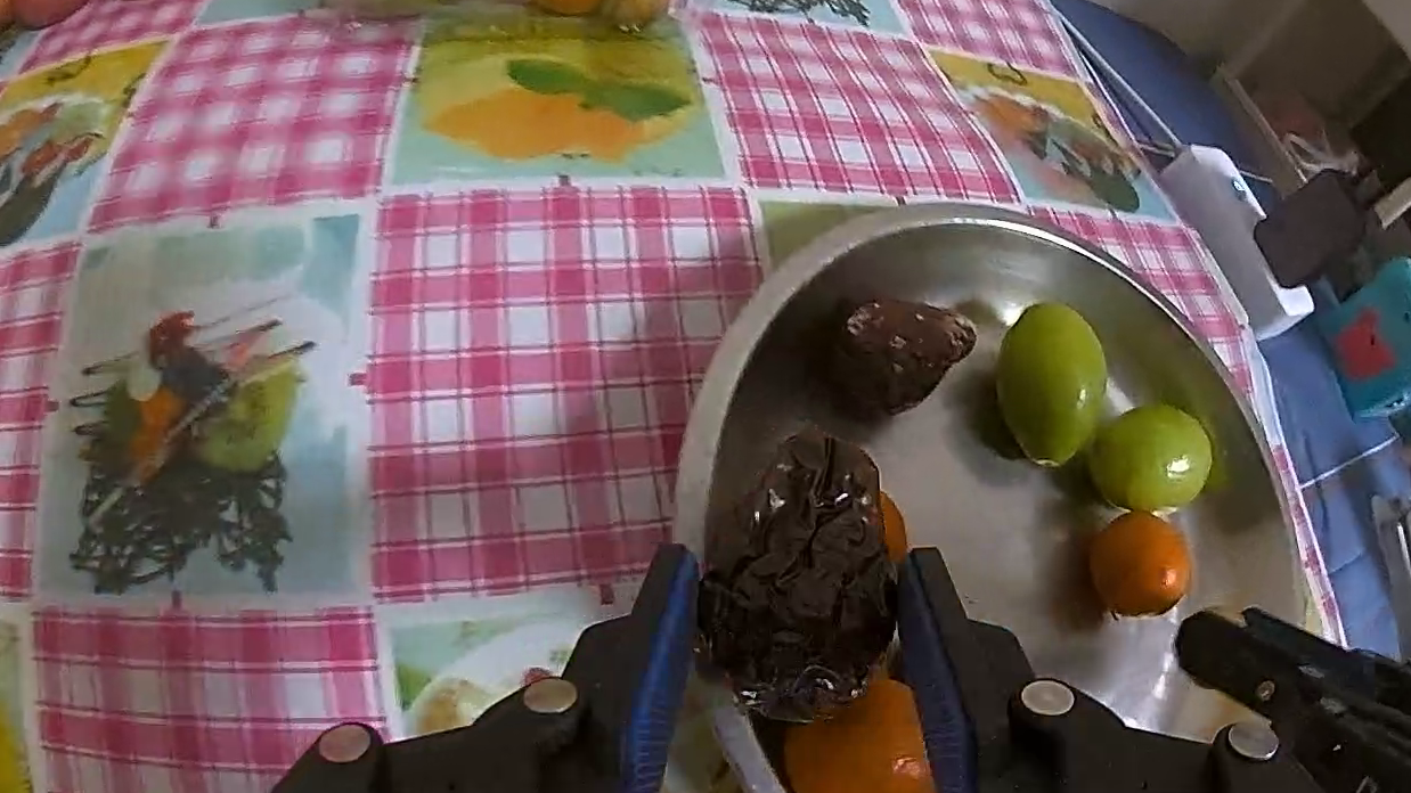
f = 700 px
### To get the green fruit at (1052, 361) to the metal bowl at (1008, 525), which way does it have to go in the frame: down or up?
down

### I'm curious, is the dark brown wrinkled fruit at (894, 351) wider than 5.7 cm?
no

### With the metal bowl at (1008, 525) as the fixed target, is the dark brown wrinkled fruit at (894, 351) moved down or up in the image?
down

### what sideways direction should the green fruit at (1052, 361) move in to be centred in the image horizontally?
left

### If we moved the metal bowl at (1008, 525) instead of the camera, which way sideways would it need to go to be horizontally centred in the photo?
left

